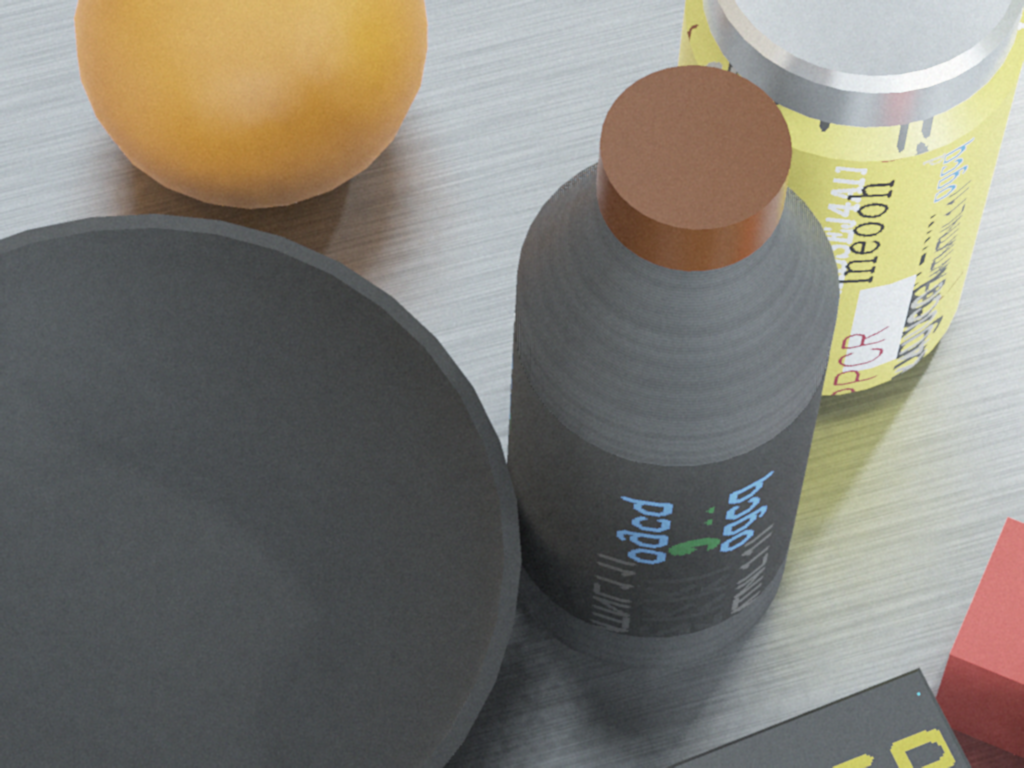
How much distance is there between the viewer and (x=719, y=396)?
23.35 inches

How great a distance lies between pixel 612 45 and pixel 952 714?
0.161 metres

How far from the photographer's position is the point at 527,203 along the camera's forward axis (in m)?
0.730

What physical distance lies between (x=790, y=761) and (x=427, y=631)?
0.110 m

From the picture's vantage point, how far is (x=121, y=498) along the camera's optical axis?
27.27 inches

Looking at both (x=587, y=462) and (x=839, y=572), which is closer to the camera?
(x=587, y=462)

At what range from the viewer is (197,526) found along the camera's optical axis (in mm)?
690

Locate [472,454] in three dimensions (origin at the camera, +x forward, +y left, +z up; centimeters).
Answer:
(66.8, 0.7, -1.3)

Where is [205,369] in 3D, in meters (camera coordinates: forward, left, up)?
(0.696, 0.058, 0.003)

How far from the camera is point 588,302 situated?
0.590m

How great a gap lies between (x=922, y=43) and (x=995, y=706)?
0.126 metres

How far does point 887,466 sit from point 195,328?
135mm

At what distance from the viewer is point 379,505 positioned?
27.00 inches

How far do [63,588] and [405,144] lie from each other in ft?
0.388

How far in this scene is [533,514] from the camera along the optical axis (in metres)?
0.652

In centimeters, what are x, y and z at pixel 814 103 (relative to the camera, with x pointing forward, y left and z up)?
(62.0, -5.1, 4.7)

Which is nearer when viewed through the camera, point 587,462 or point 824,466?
point 587,462

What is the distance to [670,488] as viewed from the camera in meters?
0.616

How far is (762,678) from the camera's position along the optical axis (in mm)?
683

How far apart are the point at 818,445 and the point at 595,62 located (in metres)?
0.097
